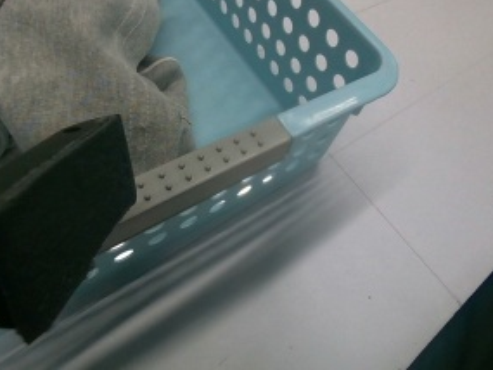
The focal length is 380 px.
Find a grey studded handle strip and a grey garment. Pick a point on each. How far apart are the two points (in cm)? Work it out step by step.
Grey studded handle strip: at (196, 175), depth ≈ 11.0 cm
Grey garment: at (40, 21), depth ≈ 13.6 cm
Difference in the image plane ≈ 8.4 cm
Depth difference = 13.6 - 11.0 = 2.6 cm
Straight-line distance = √(difference in the image plane² + depth difference²) = √(8.4² + 2.6²) = 8.8 cm
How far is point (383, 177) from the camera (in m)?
0.221
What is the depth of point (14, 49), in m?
0.133
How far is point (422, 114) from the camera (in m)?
0.255
